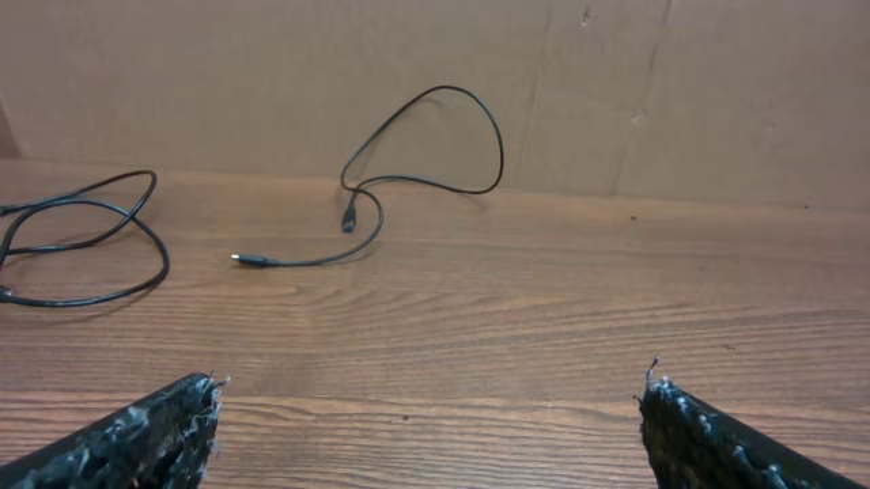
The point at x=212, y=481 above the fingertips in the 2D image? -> no
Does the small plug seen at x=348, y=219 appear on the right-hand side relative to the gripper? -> no
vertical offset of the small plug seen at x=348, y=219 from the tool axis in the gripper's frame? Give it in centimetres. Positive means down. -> 12.3
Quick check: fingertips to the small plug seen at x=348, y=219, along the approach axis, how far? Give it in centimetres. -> 39.4
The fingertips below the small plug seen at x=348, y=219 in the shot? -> yes
